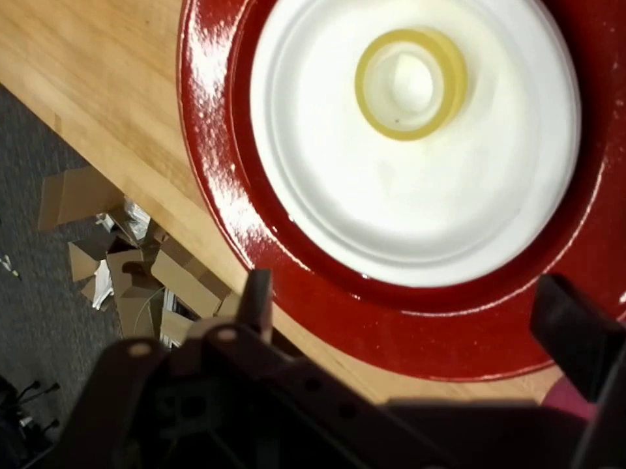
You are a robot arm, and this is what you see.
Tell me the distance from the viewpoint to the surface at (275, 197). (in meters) 0.301 m.
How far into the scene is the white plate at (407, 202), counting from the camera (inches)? 9.9 in.
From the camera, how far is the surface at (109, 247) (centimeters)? 234.0 cm.
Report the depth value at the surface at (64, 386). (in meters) 3.880 m.
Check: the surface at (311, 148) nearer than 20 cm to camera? Nope.
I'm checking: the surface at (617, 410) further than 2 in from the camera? Yep.
